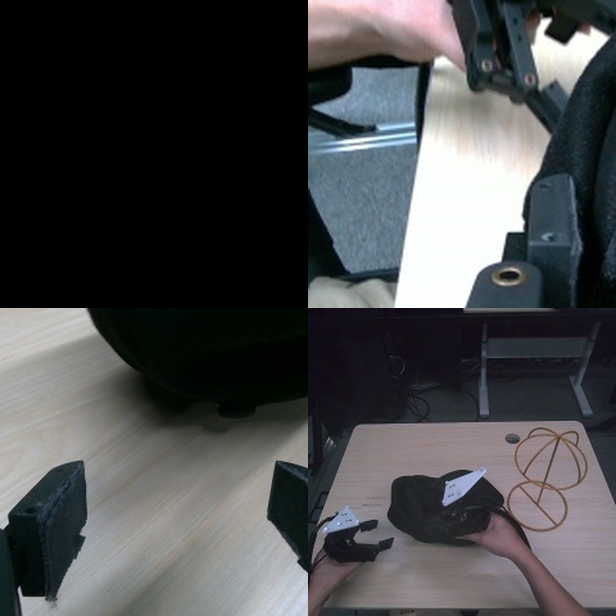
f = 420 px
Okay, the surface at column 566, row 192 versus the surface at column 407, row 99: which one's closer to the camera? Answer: surface at column 566, row 192
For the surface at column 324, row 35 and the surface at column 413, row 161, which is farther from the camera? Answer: surface at column 413, row 161
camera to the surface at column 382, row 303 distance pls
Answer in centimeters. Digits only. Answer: 37.3
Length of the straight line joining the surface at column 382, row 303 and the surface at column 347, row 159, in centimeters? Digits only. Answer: 98.8
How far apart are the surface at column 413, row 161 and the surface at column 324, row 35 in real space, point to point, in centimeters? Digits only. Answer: 93.1
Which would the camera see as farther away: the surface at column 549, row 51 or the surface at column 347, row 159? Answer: surface at column 347, row 159
